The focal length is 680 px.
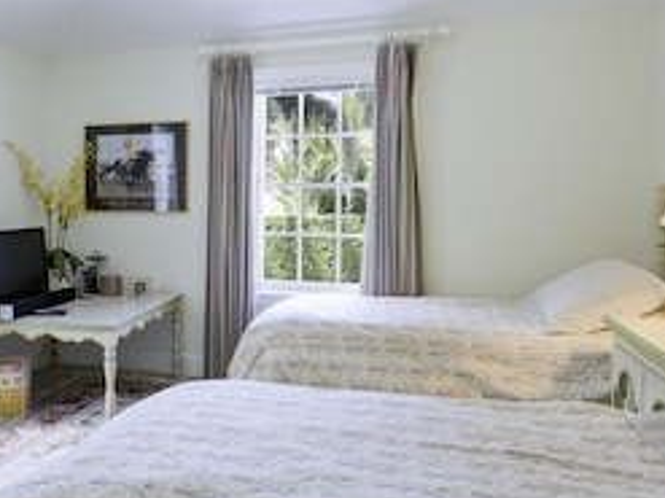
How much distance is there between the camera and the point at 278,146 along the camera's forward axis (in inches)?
183

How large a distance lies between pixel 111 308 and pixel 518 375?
2.15 m

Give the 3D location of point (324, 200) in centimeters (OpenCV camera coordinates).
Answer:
(-11, -33, 465)

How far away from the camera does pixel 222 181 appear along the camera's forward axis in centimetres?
441

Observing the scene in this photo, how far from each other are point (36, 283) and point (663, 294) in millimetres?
3193

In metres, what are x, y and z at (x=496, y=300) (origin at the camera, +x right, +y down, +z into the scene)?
(0.85, 0.27, 4.35)

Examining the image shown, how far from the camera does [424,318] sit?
11.7 ft

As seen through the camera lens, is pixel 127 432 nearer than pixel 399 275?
Yes

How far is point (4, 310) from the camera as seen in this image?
3.42 m

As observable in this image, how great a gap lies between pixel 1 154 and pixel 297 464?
3.36 metres

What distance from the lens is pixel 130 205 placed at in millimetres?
4585

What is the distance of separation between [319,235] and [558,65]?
1708 mm

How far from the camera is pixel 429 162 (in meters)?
4.44

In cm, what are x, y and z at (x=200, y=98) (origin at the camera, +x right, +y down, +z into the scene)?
(-92, -103, 449)

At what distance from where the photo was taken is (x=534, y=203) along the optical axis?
4432 millimetres

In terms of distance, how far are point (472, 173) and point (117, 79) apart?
2400 millimetres

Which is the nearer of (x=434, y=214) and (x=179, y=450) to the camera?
(x=179, y=450)

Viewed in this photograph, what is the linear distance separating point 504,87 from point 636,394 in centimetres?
224

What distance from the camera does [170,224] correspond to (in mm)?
4590

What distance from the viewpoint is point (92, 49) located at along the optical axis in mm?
4452
